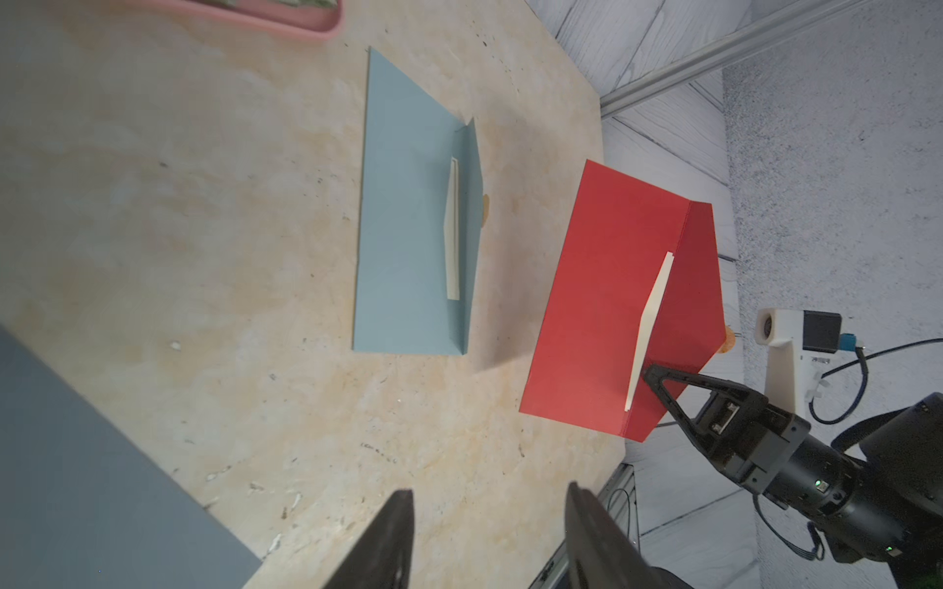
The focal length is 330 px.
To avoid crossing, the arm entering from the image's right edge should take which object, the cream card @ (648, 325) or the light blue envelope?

The cream card

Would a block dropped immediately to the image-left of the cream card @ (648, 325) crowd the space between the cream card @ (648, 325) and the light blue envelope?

Yes

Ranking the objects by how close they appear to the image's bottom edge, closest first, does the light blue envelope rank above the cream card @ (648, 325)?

No

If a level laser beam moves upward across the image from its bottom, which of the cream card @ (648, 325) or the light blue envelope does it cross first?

The cream card

